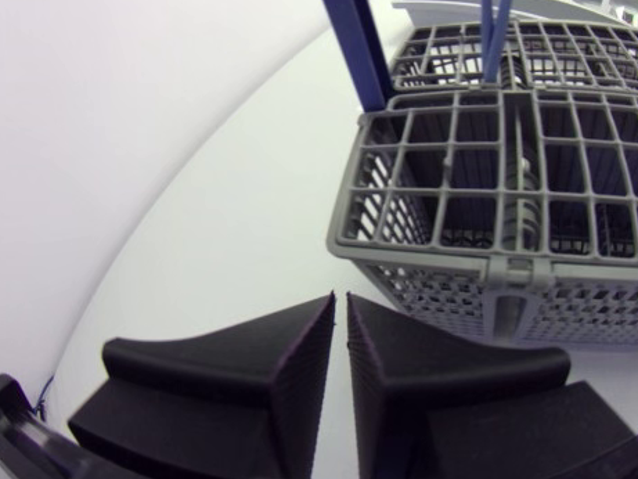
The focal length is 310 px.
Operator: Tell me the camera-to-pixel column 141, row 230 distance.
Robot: 44.1 centimetres.
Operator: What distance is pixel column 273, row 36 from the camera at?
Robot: 49.0 centimetres.
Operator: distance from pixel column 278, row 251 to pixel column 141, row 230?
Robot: 29.5 centimetres.
